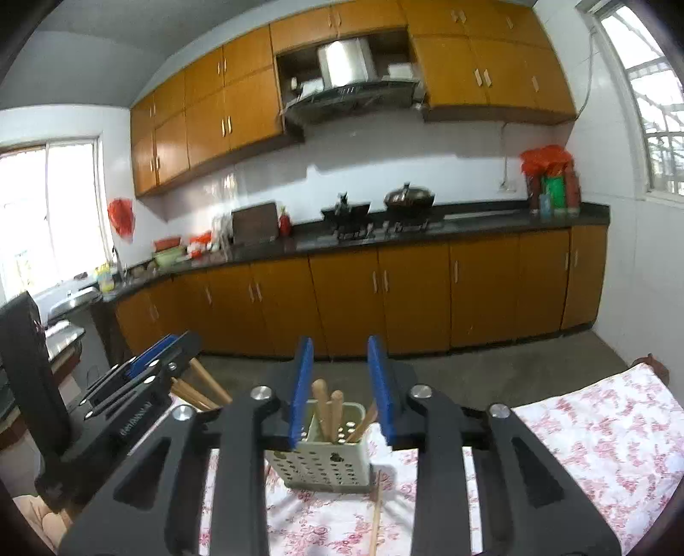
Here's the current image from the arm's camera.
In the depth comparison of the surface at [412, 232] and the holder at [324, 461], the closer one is the holder at [324, 461].
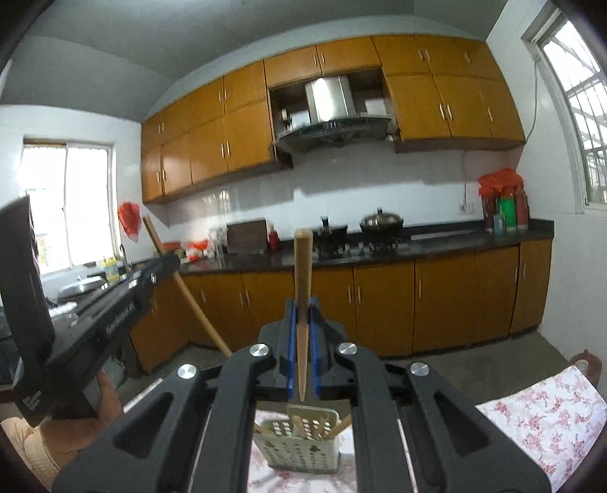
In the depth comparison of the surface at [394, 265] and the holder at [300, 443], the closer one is the holder at [300, 443].
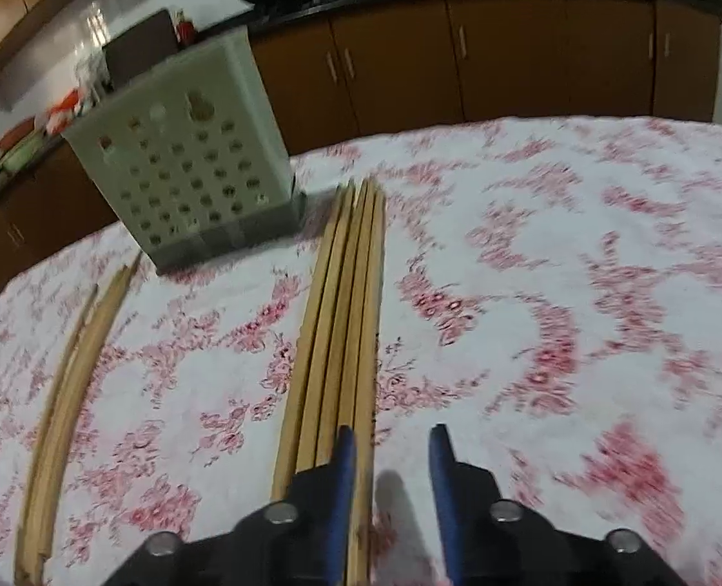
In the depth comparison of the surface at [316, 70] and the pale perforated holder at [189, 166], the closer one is the pale perforated holder at [189, 166].
